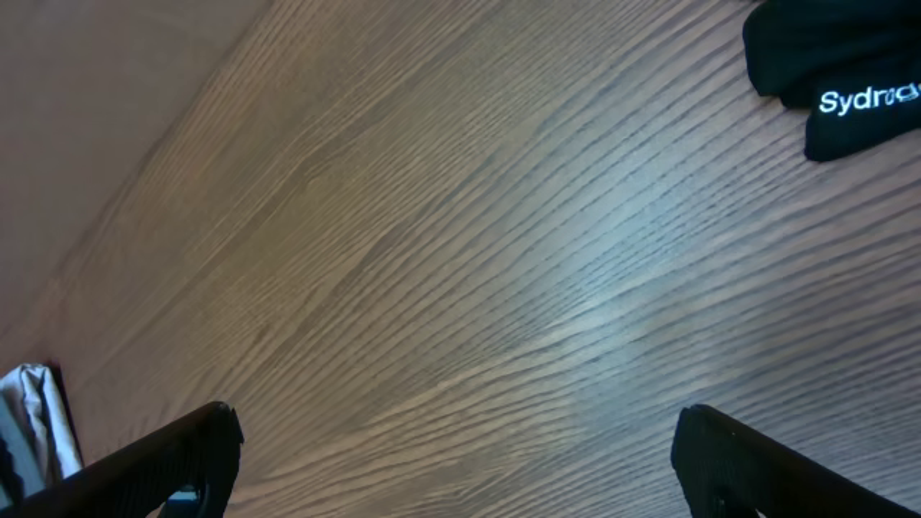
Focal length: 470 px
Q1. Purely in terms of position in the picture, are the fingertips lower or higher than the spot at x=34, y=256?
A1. Lower

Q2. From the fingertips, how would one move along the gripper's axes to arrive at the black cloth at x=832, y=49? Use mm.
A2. Right 166 mm, then up 70 mm, then forward 155 mm

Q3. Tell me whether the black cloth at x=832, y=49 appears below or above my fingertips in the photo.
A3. Above

